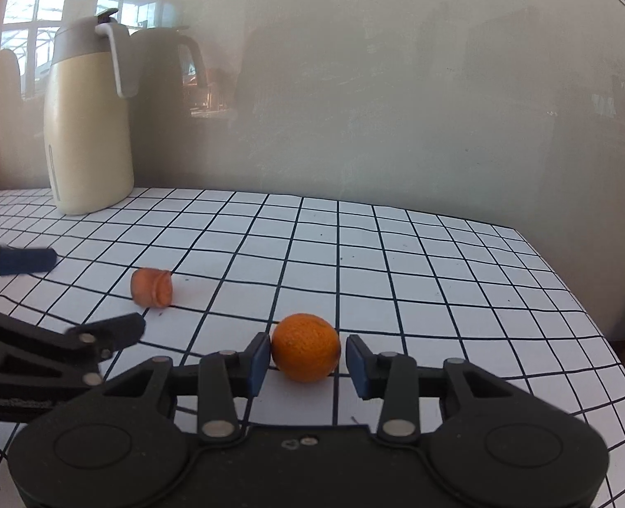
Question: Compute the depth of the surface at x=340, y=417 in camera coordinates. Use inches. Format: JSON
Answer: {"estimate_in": 5.8}

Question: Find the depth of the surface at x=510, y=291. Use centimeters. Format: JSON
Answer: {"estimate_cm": 26.0}

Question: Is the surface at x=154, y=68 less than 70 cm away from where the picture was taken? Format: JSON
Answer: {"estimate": true}

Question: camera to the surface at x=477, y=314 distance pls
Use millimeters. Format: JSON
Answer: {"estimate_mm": 229}

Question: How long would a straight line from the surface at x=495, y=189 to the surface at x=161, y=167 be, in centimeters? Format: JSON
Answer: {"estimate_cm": 53.4}

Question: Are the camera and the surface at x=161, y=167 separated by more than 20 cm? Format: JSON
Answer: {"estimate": true}

